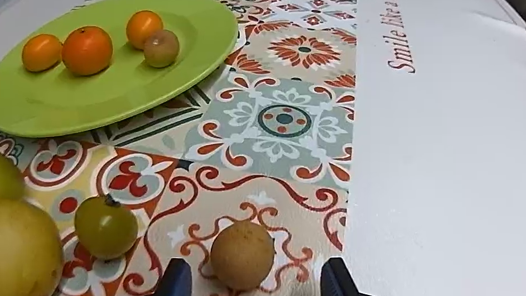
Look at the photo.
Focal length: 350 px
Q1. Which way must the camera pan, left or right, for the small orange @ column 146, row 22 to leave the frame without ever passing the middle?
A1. right

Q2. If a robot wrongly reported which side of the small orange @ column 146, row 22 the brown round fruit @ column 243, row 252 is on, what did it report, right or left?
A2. left

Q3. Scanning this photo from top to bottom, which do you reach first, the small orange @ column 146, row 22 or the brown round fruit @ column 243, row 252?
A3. the small orange

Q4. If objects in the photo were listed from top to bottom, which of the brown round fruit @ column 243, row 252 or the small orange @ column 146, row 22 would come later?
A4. the brown round fruit

